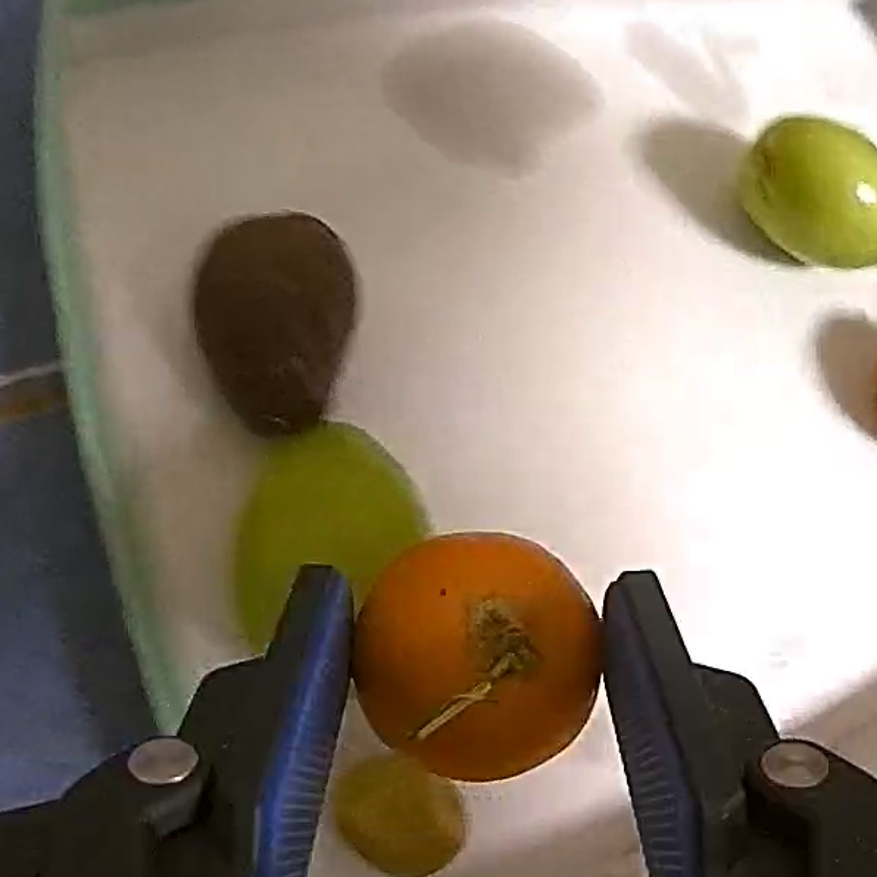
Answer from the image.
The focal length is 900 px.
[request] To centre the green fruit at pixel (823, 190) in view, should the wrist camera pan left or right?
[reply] right
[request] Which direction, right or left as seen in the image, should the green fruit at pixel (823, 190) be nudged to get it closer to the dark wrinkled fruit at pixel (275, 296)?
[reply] left
